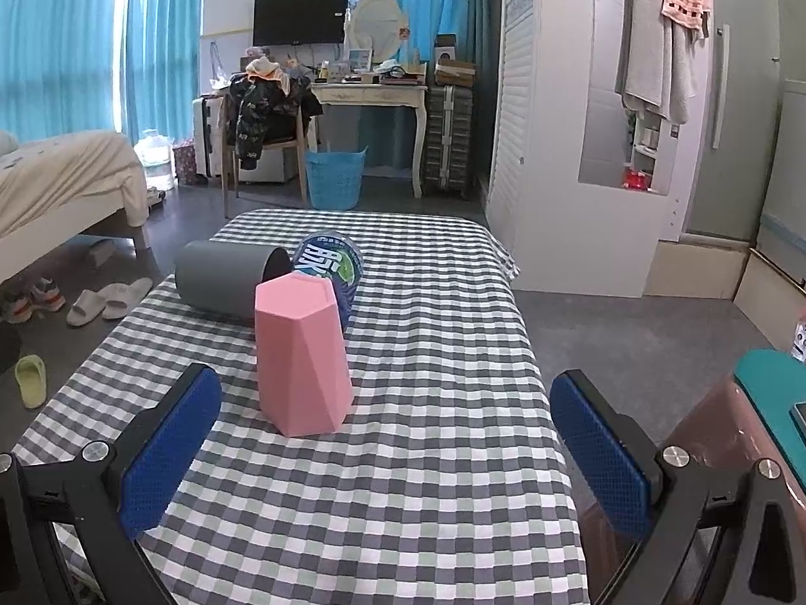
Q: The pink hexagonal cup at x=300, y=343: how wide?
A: 5.5 centimetres
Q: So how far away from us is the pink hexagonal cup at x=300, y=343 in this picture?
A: 21.5 centimetres
